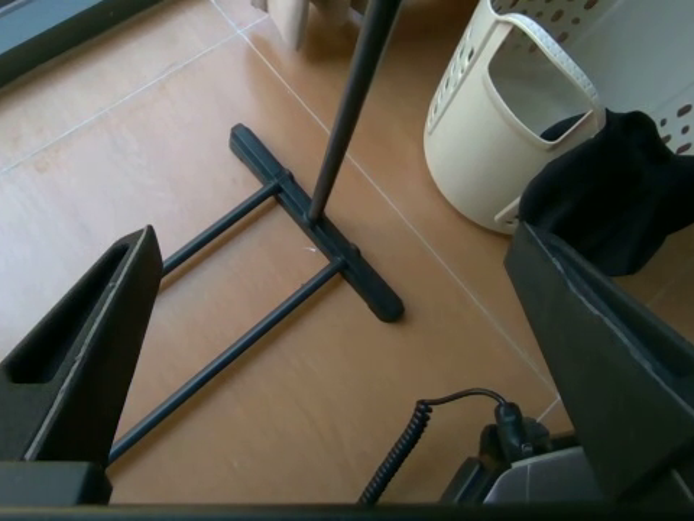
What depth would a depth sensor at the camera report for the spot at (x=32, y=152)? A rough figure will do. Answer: 71 centimeters
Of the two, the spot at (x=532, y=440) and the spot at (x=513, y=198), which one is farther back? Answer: The spot at (x=513, y=198)
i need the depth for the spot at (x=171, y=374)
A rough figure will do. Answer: 67 centimeters
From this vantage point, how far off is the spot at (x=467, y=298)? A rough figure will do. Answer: 79 centimeters
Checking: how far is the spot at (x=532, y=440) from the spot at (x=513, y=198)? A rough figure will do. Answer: 32 centimeters
